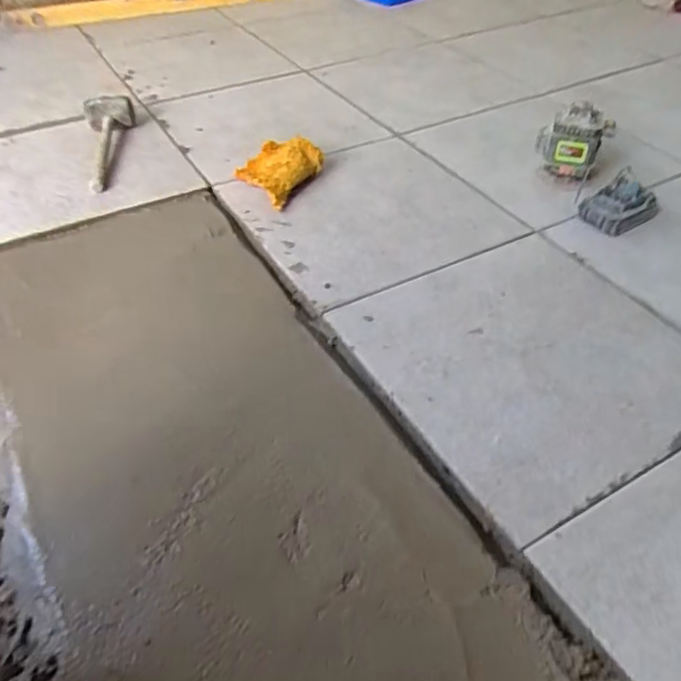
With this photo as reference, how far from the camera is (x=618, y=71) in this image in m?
1.484

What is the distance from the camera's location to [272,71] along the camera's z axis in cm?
159.6

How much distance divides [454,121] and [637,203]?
0.487 metres

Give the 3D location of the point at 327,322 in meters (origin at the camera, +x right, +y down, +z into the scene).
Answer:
(-0.018, -0.025, 0.834)

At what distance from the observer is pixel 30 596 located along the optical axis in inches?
22.61

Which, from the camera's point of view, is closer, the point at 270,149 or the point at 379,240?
the point at 379,240

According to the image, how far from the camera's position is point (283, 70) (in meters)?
1.543

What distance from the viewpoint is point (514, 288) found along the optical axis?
87.0 centimetres

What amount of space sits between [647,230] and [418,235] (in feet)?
1.218

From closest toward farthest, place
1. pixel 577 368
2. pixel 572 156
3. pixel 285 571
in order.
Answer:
pixel 285 571 → pixel 577 368 → pixel 572 156

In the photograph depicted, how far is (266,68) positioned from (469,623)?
148.8 cm

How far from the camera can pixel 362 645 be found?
1.741 feet

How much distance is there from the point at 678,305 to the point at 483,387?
358 mm

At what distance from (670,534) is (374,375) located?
0.359 metres

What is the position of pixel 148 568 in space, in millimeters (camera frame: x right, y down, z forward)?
(-187, 222, 587)

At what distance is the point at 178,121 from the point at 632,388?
41.11 inches

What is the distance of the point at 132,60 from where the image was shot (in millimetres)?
1498

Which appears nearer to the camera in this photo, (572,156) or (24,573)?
(24,573)

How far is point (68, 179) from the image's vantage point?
108.3cm

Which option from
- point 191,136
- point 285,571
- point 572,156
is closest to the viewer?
point 285,571

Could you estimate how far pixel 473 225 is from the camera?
99.5 centimetres

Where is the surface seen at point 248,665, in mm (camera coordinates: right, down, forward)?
(-80, 281, 523)

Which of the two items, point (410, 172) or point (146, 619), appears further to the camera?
point (410, 172)
